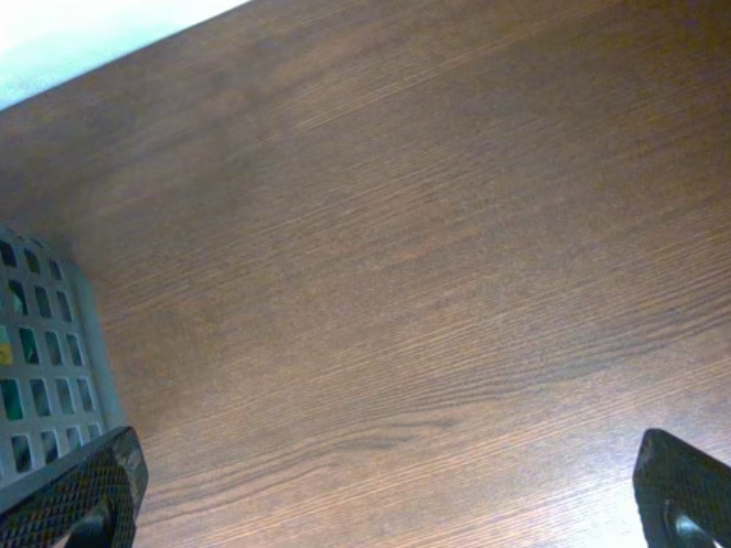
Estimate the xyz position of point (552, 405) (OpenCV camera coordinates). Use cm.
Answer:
(14.1, 9.9, 36.4)

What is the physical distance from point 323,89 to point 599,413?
0.352m

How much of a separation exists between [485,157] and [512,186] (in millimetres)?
34

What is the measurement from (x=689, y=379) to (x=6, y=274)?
490mm

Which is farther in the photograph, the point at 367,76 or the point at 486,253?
the point at 367,76

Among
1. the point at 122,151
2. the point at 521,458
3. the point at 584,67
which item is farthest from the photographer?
the point at 122,151

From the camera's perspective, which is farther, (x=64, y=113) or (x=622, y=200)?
(x=64, y=113)

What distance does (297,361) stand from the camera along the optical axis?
403 millimetres

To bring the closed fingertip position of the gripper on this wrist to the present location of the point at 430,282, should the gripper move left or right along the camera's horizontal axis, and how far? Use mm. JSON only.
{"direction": "right", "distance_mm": 48}

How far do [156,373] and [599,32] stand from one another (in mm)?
474

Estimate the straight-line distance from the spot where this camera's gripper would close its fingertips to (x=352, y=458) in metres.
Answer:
0.308

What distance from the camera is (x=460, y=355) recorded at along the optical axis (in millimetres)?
382

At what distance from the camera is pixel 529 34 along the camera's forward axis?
1.372 ft

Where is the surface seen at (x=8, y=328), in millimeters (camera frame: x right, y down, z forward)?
(-229, 35, 328)

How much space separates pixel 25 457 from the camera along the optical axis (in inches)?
12.02

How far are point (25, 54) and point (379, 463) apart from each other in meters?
0.468

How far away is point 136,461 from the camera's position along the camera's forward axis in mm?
95

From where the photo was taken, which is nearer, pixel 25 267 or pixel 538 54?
pixel 25 267

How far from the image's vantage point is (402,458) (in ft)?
1.235

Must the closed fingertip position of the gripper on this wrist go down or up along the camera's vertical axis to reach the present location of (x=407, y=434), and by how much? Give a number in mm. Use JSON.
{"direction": "down", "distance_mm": 89}

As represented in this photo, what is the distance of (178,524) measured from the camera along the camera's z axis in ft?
1.304

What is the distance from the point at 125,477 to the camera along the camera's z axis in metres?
0.091

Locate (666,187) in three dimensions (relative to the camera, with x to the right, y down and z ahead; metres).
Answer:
(0.239, -0.068, 0.377)

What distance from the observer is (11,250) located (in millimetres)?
367

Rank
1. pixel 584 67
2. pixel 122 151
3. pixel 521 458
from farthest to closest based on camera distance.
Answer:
pixel 122 151 → pixel 584 67 → pixel 521 458

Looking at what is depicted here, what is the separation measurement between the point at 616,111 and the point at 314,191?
25.9cm

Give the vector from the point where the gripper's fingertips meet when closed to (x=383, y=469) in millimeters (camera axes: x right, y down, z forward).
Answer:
(9, 115, 283)
